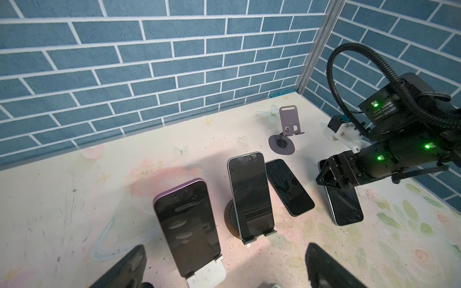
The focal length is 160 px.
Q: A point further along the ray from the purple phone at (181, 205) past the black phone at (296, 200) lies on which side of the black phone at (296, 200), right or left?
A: Right
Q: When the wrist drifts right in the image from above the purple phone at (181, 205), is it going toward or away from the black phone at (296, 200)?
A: Toward
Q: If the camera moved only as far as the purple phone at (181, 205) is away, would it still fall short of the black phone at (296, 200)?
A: Yes
